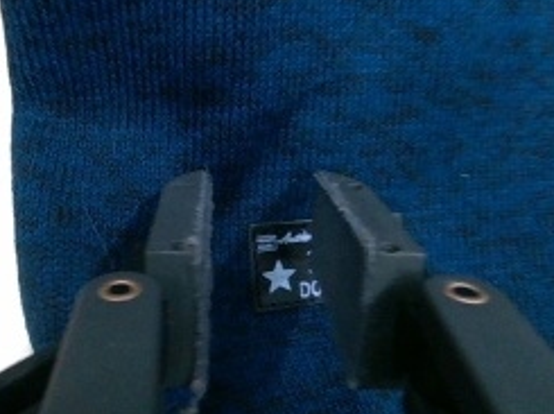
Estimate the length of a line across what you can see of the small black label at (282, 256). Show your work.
Actual size ≈ 1.9 cm
Edges: (279, 222), (288, 305)
Size in the image = √((288 - 279)² + (305 - 222)²) = 83 px
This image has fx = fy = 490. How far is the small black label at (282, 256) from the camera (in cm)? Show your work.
Depth = focal length · actual size / size in the image = 490 · 1.9 / 83 = 11.2 cm
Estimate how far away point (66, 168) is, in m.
0.104
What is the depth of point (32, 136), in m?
0.105
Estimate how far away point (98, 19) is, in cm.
10.2
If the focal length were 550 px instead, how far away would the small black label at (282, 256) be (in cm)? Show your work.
Depth = focal length · actual size / size in the image = 550 · 1.9 / 83 = 12.6 cm
